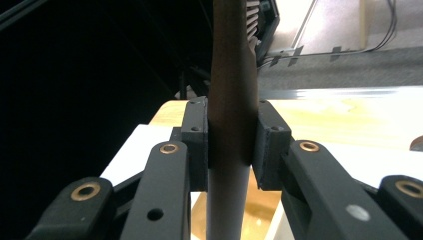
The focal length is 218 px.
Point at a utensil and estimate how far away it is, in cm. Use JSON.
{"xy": [232, 75], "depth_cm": 8.1}
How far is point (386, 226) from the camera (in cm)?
4.6
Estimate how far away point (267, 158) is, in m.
0.08
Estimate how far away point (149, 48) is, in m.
1.34
